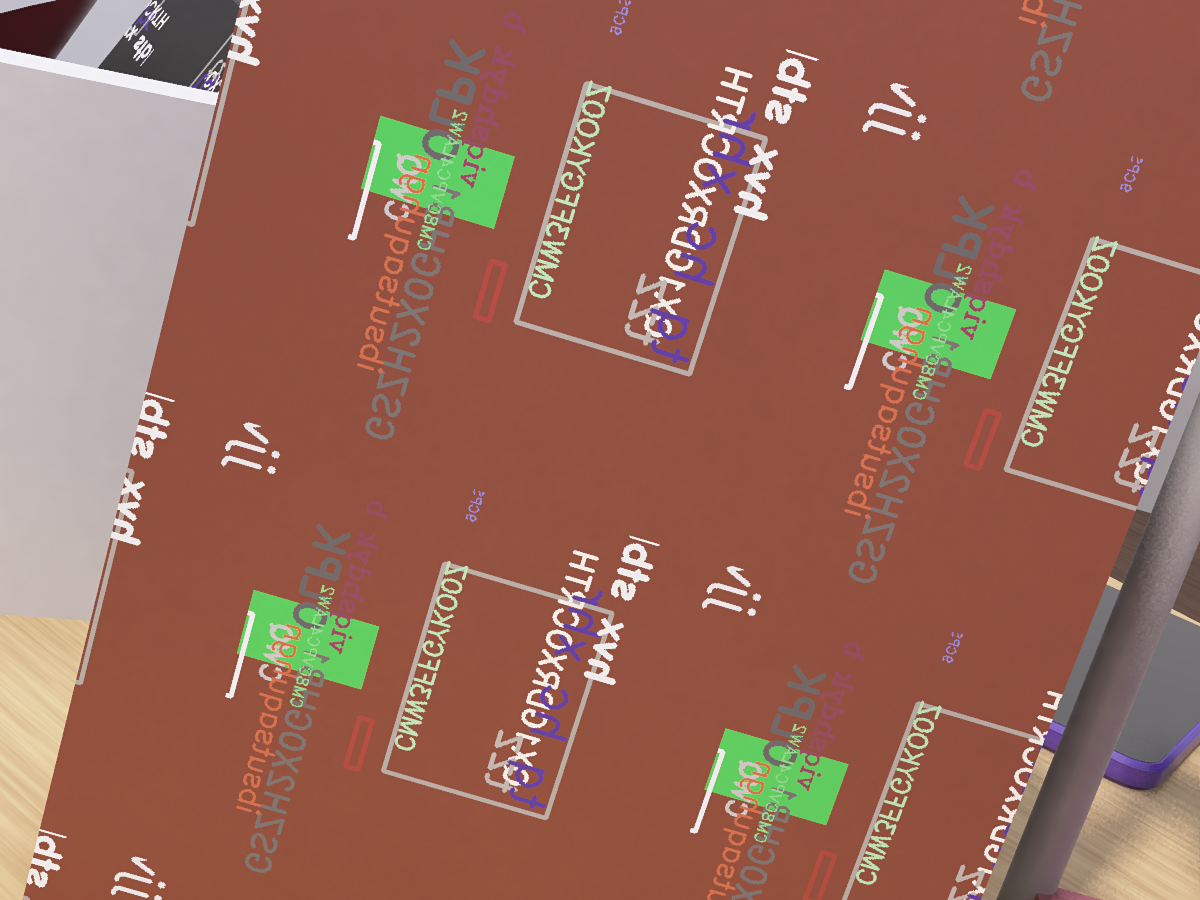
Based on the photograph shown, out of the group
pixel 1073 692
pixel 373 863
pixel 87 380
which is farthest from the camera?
pixel 1073 692

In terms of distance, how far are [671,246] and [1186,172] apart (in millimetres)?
77

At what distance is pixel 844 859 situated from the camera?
0.347 metres

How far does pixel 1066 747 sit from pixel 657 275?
0.171m

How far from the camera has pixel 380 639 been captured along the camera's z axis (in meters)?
0.339

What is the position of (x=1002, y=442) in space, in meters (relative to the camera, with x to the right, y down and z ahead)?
(0.062, -0.001, 0.325)

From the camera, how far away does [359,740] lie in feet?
1.131

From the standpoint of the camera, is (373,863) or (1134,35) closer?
(1134,35)

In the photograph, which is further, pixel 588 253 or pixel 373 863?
pixel 373 863

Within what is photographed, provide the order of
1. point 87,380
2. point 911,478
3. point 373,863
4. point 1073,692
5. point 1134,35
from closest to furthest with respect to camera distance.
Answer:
point 1134,35
point 911,478
point 373,863
point 87,380
point 1073,692

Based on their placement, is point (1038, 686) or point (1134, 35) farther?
point (1038, 686)

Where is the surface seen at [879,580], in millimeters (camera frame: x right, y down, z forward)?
(44, 21, 333)

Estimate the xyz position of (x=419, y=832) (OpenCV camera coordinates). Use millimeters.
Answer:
(-30, 63, 349)

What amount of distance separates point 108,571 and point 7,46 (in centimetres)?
21.9

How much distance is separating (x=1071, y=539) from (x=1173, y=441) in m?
3.285

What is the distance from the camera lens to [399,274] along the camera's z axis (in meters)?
0.322

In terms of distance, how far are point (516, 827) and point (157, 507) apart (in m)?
0.079

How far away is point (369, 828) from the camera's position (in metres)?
0.349

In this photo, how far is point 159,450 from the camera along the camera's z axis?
1.088ft

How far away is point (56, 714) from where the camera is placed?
427mm

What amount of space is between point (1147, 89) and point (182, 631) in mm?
172

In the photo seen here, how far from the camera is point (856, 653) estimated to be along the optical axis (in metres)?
0.337

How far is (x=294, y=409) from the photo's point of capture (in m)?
0.329
